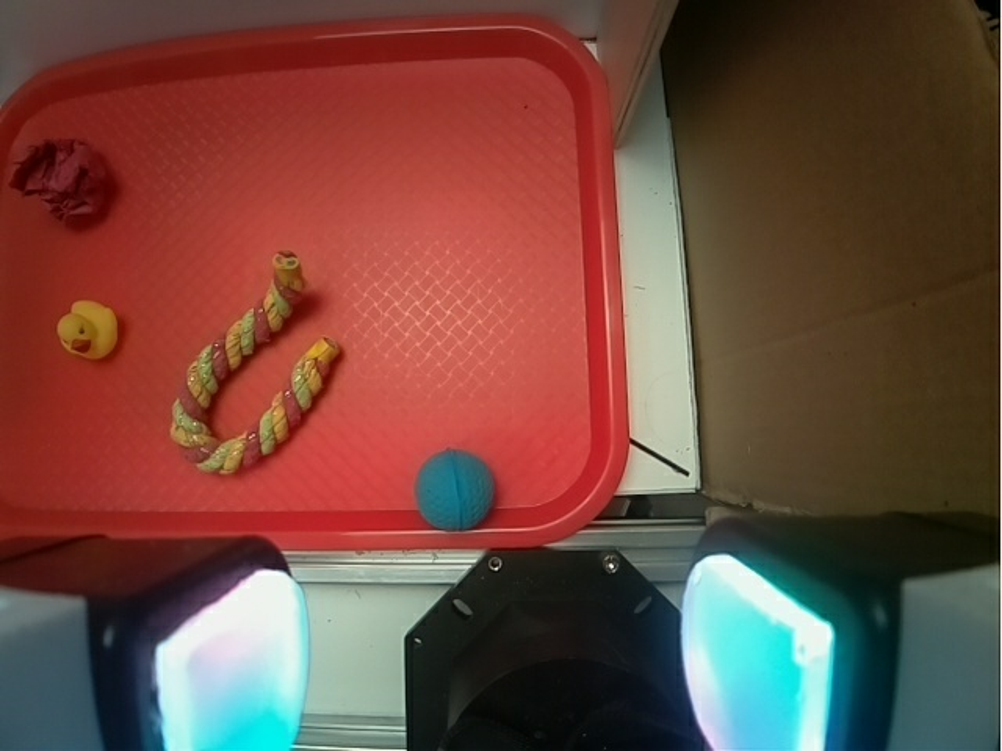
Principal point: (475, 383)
Where in 3D space is the crumpled red wad, relative to the camera? Use the camera axes x right, y down, z forward and give the answer in cm.
-24.0, -12.0, 27.9
Where is the blue ball located with respect to the camera? Answer as x, y, z in cm, with axes x right, y down, z forward.
-0.9, 5.2, 25.1
What are the coordinates, in cm, of the yellow duck in a camera-centered frame with axes x right, y down, z forward?
-22.2, -3.0, 28.3
